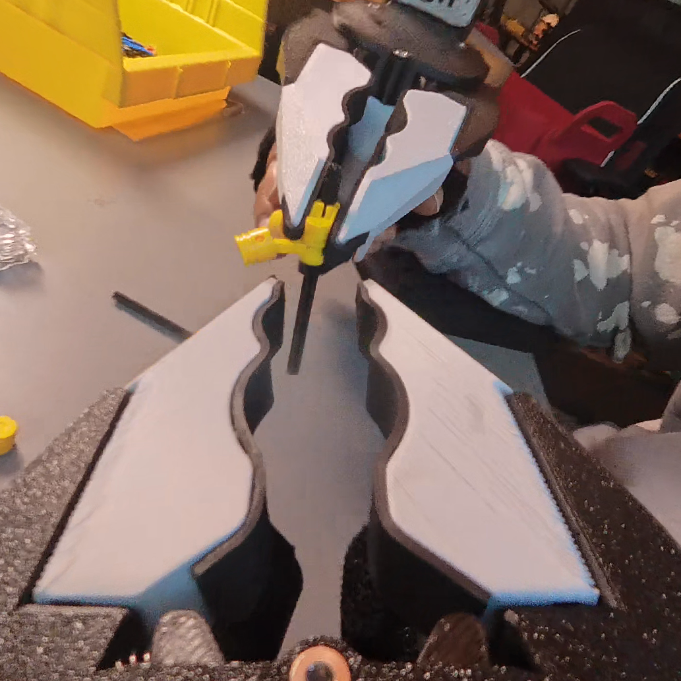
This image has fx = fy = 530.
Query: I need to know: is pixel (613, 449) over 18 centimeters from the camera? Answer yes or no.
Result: Yes
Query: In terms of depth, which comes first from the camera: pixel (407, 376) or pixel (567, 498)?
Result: Pixel (567, 498)
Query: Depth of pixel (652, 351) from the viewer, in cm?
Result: 40.3 centimeters
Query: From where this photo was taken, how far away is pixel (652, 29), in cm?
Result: 123.0 centimeters
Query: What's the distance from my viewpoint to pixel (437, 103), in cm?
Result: 20.9 centimeters
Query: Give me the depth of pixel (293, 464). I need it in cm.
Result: 23.3 centimeters
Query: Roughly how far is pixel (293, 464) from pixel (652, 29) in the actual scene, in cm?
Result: 145.4 centimeters
